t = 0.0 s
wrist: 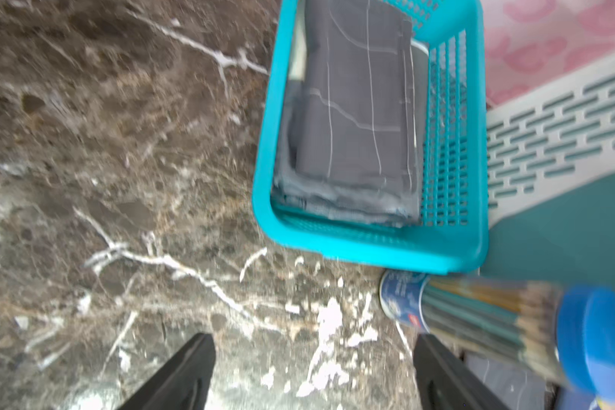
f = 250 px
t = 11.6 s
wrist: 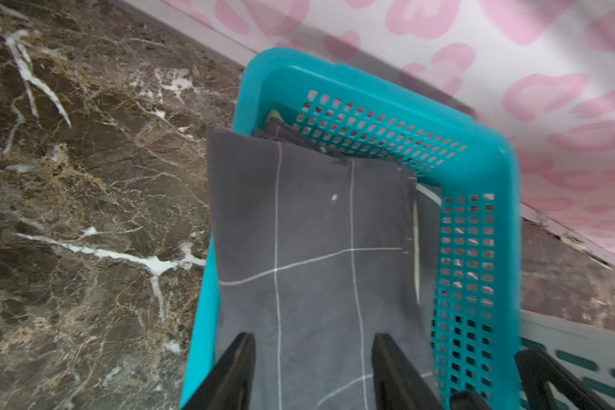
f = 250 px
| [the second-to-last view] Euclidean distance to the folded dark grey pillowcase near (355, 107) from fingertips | 9.1 inches |
